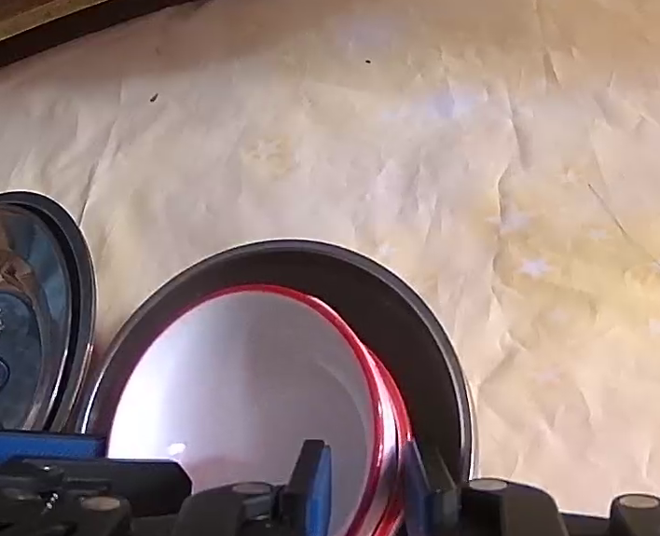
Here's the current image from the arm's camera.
Q: Could you estimate how far the spot at pixel (625, 171) is from the camera, in metres?
A: 0.231 metres
Q: Which is the closer of the two, the spot at pixel (578, 396) or the spot at pixel (413, 370)?
A: The spot at pixel (413, 370)
Q: am i right that the spot at pixel (534, 164) is further from camera than the spot at pixel (586, 395)
Return a boolean.
A: True
Q: Looking at this photo, what's the depth of the spot at pixel (543, 369), in metres?
A: 0.211 metres
Q: How far away from the viewer does the spot at pixel (539, 247) sit, in metres?
A: 0.231 metres
Q: Let me check the distance from the spot at pixel (625, 171) to the spot at pixel (586, 395). Measure in metres.
A: 0.084 metres
